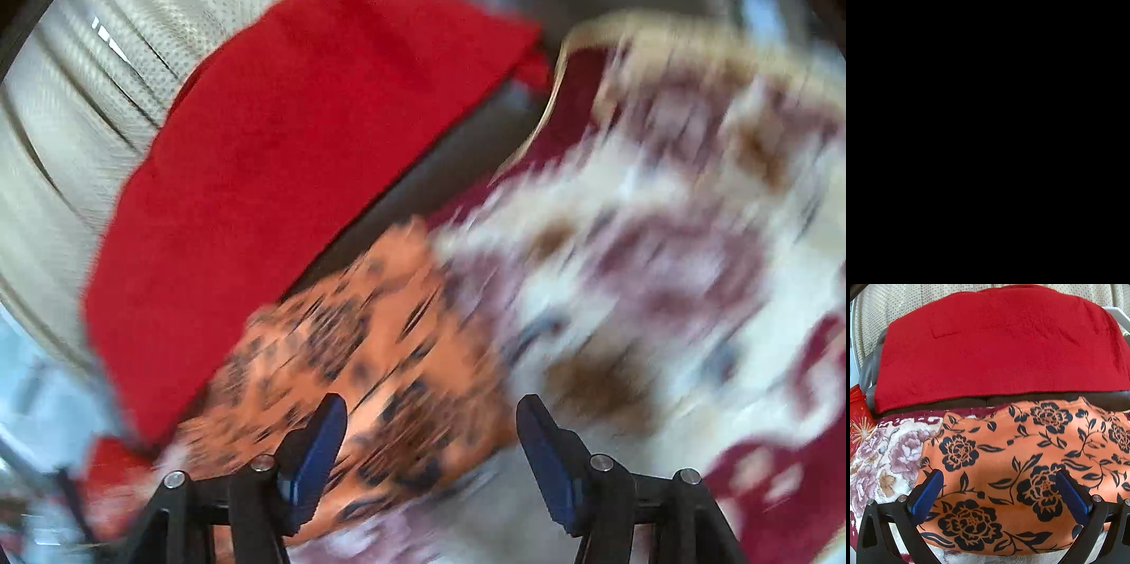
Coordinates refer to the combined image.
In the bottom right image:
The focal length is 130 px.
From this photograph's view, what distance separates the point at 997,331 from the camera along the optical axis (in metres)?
0.379

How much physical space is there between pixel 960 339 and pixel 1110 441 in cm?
52.1

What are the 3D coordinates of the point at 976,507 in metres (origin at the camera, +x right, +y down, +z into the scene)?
(-0.019, 0.102, 0.141)

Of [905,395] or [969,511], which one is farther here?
[905,395]

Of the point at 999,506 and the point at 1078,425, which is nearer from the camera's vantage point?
the point at 999,506

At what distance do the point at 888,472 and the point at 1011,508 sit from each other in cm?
25.0

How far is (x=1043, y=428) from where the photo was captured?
0.208 meters

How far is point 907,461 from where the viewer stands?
0.235 metres

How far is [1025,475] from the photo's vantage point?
159mm

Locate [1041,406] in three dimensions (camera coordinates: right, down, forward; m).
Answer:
(0.099, -0.034, 0.240)

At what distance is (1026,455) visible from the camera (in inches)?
6.98

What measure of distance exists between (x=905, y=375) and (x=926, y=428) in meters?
0.287

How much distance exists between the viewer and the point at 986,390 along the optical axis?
1.317ft

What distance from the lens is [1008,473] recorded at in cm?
17.0

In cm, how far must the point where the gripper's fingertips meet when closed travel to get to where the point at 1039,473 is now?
6.4

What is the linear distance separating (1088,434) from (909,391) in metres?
0.553

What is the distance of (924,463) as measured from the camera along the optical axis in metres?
0.191

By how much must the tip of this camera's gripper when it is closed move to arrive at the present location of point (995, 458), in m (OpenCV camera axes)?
(0.000, 0.009, 0.064)

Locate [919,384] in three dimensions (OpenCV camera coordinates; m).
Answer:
(-0.256, -0.145, 0.420)

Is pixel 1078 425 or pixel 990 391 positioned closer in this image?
pixel 1078 425

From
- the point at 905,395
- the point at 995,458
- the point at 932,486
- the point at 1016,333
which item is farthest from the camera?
the point at 905,395

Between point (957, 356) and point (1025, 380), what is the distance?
0.239 m

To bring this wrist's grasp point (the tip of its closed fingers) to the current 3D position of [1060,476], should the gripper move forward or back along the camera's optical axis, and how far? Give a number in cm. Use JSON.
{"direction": "back", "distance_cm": 3.7}

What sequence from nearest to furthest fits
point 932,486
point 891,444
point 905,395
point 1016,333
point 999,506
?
point 932,486, point 999,506, point 891,444, point 1016,333, point 905,395

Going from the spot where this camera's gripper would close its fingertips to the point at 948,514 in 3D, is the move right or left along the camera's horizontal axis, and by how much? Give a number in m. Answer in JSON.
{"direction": "left", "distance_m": 0.063}

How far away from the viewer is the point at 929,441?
238 mm

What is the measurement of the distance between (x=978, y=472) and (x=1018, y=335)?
43.0cm
